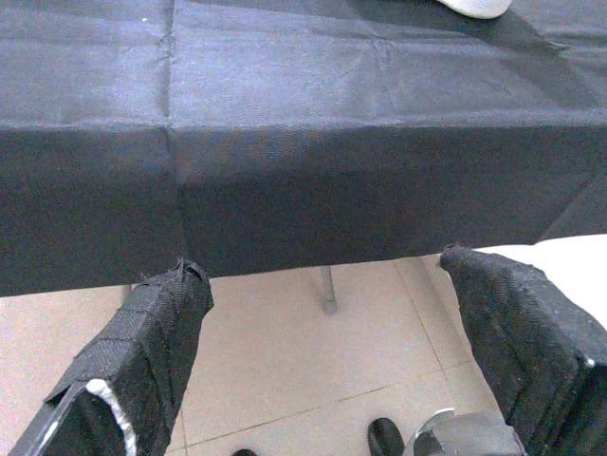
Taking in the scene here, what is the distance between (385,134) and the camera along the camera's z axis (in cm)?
23.3

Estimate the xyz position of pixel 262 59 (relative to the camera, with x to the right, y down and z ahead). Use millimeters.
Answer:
(-26, -108, 250)

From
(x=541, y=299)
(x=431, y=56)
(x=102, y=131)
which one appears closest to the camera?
(x=541, y=299)

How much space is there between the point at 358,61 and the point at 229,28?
91mm

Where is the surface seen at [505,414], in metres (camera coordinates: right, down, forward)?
(0.041, 0.038, 0.077)

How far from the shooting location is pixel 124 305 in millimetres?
76

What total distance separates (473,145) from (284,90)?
129 mm

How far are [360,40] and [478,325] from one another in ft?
0.812

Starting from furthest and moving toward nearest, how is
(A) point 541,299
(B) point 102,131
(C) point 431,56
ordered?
(C) point 431,56 > (B) point 102,131 > (A) point 541,299

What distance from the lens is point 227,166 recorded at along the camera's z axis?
222 mm

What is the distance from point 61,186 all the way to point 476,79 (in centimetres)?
27.8

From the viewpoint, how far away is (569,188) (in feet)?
1.000

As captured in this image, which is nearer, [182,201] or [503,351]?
[503,351]

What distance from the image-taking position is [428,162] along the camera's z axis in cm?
25.1

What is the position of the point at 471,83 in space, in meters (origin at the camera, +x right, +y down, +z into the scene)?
(0.120, -0.101, 0.272)

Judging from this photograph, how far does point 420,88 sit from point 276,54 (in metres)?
0.099

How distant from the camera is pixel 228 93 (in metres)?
0.228

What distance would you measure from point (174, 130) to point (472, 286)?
0.173 meters

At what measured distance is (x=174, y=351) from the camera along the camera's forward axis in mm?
81

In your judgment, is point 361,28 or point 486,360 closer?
point 486,360

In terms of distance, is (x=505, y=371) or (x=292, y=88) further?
(x=292, y=88)

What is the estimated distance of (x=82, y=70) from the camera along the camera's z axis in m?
0.220

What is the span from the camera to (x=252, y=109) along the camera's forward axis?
0.224 m
